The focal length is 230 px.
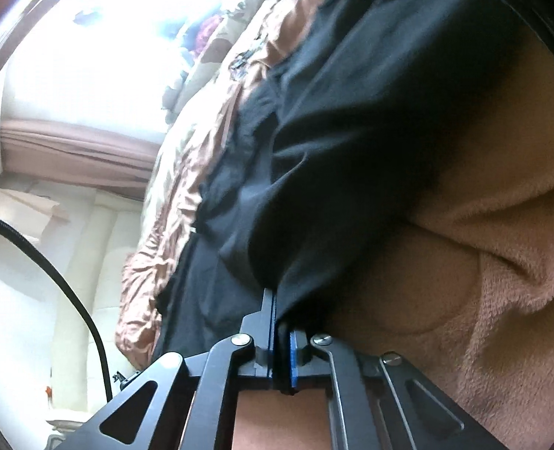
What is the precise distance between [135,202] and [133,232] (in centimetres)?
30.5

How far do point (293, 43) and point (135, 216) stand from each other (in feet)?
5.391

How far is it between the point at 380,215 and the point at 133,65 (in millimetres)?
2003

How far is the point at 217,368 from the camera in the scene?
0.199 ft

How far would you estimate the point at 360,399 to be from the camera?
45 millimetres

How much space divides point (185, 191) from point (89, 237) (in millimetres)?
1246

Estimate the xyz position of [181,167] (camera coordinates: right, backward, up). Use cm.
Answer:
(-36.7, -82.1, 22.5)

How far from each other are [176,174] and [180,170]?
0.048 m

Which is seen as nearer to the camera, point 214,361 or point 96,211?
point 214,361

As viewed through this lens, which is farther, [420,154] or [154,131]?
[154,131]

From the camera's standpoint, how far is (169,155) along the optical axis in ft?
3.124

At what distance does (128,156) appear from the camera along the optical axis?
4.420 ft

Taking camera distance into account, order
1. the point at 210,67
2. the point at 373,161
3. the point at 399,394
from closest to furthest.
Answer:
the point at 399,394, the point at 373,161, the point at 210,67

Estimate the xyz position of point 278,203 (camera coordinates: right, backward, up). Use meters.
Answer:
(0.001, -0.108, 0.010)

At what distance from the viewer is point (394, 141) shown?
8.8 centimetres

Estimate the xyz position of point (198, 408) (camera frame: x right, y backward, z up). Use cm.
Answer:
(-2.1, -4.4, -4.8)

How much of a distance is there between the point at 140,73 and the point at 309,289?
1.955m

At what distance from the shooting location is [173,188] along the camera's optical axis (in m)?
0.876

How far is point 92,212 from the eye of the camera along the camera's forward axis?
132.6cm

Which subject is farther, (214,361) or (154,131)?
(154,131)

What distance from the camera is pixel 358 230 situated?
91 mm

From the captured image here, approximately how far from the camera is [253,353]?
0.241 feet

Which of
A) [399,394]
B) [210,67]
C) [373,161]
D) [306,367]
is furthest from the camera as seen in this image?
[210,67]
